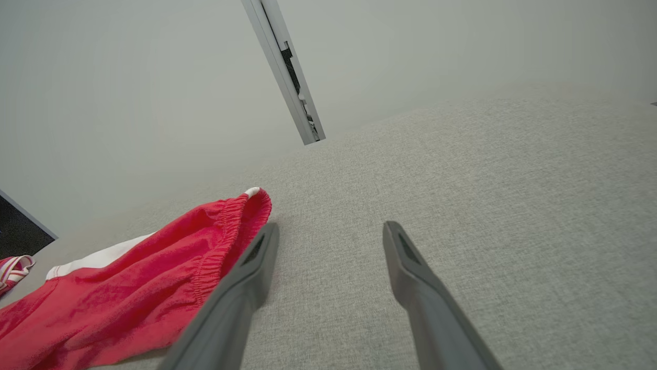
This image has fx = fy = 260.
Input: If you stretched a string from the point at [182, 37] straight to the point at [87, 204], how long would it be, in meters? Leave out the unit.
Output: 0.630
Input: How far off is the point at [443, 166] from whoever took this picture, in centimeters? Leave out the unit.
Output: 25.6
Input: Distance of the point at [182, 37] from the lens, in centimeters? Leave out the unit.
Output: 60.2
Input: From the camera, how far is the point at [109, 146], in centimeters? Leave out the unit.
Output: 71.7
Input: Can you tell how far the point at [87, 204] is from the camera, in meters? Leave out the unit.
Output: 0.803
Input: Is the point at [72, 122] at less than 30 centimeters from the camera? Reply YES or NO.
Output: NO.
